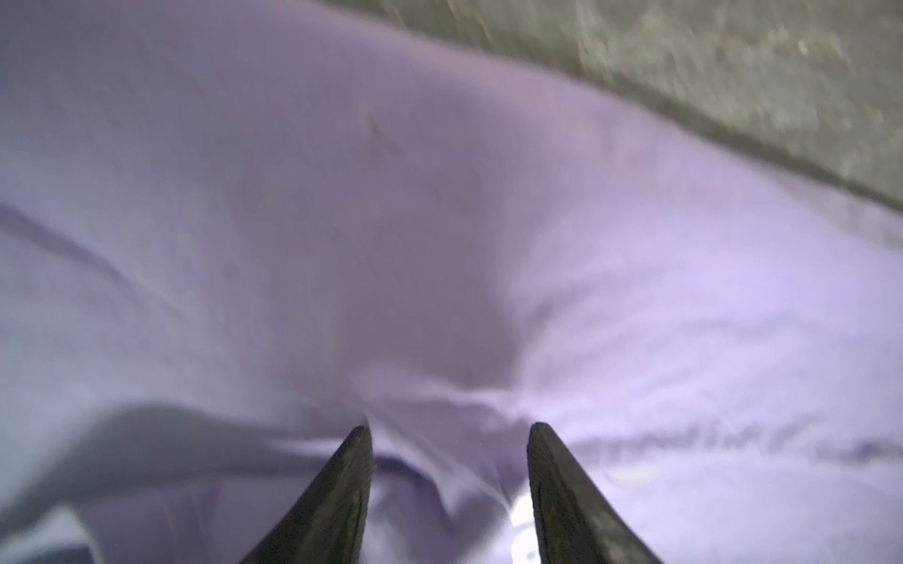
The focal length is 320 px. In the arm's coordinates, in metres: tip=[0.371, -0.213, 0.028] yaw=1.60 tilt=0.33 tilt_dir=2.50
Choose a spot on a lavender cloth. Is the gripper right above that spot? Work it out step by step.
Lavender cloth: pixel (330, 224)
Spot straight below the gripper: (440, 423)
Gap right in the picture ≈ -0.031 m
Gap up in the picture ≈ 0.063 m
Picture right, in the arm's axes = (cos(yaw), sin(yaw)) = (cos(1.60), sin(1.60)) = (-0.029, 1.000)
Picture up, in the arm's axes = (-sin(yaw), cos(yaw)) = (-1.000, -0.029)
Move = gap right · picture right + gap up · picture up = -0.031 · (-0.029, 1.000) + 0.063 · (-1.000, -0.029) = (-0.062, -0.033) m
Goal = tip + move = (0.371, -0.213) + (-0.062, -0.033) = (0.309, -0.246) m
Length of the move = √((-0.062)² + (-0.033)²) = 0.070 m
Lined up (within 0.02 m)? 0.070 ≥ 0.02, so no
